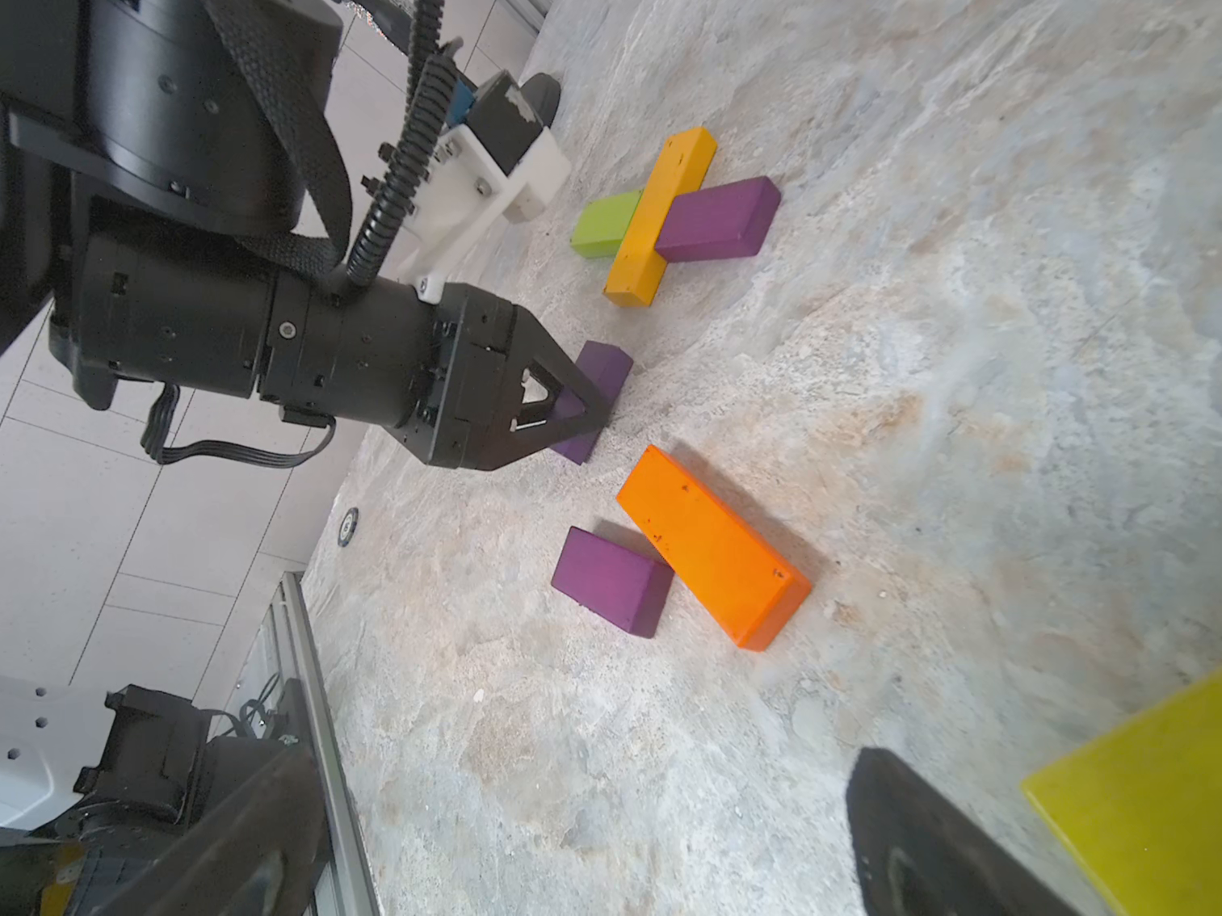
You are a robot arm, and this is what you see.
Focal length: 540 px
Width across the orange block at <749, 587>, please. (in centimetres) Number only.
3.0

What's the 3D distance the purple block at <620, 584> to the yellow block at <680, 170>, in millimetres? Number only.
209

